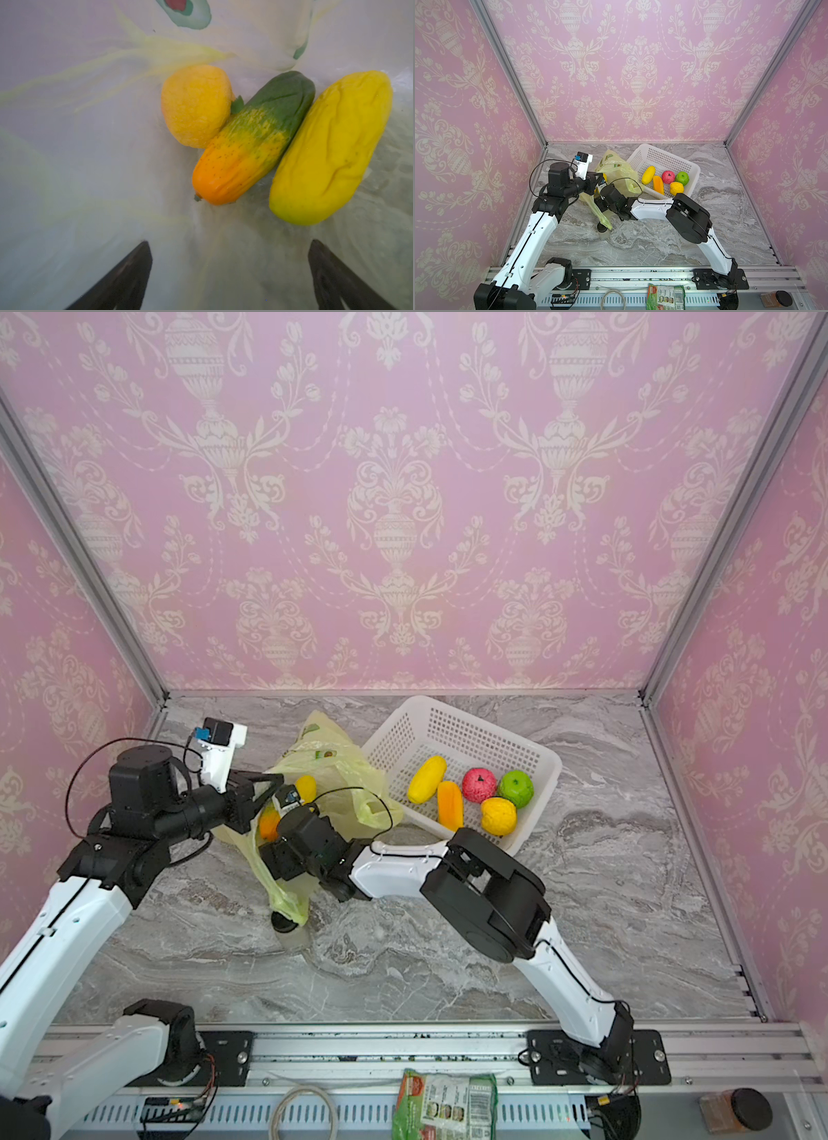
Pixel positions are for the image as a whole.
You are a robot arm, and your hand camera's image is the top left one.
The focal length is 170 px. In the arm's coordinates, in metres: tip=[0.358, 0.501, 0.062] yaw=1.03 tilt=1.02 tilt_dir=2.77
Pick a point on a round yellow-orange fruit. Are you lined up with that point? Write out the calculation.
Round yellow-orange fruit: pixel (196, 106)
Spot straight below the gripper: (240, 253)
Gap right in the image ≈ -0.017 m
Gap up in the image ≈ 0.085 m
Image right, in the arm's axes = (cos(yaw), sin(yaw)) = (cos(1.03), sin(1.03)) = (0.515, 0.857)
Image up, in the arm's axes = (-sin(yaw), cos(yaw)) = (-0.857, 0.515)
Move = gap right × image right + gap up × image up = -0.017 × (0.515, 0.857) + 0.085 × (-0.857, 0.515) = (-0.082, 0.029) m
Goal = tip + move = (0.358, 0.501) + (-0.082, 0.029) = (0.276, 0.530) m
Length of the move = √((-0.082)² + 0.029²) = 0.087 m
Lined up (within 0.02 m)? 0.087 ≥ 0.02, so no
